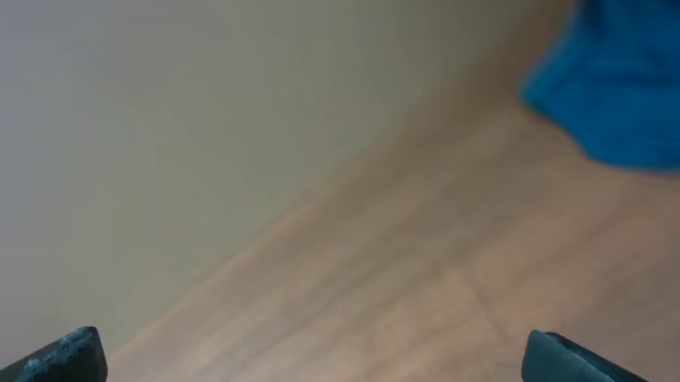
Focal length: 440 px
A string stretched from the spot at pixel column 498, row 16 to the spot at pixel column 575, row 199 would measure 32.5 cm.
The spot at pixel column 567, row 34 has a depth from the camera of 48.9 cm.
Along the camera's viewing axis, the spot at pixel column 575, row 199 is 36.4 cm out.
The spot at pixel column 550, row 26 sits 56.5 cm from the camera.
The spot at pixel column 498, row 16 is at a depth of 58.5 cm.
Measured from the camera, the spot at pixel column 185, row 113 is 54.8 cm away.
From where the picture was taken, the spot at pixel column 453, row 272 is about 38.9 cm away.
